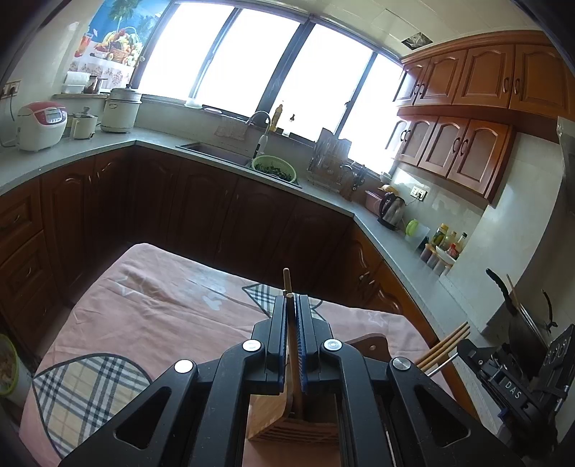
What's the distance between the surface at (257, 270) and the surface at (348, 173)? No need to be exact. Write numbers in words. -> Three feet
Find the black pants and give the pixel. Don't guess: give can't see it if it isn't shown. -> can't see it
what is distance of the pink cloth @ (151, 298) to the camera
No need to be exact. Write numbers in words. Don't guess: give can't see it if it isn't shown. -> One foot
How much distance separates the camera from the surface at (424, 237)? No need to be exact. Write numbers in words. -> Four feet
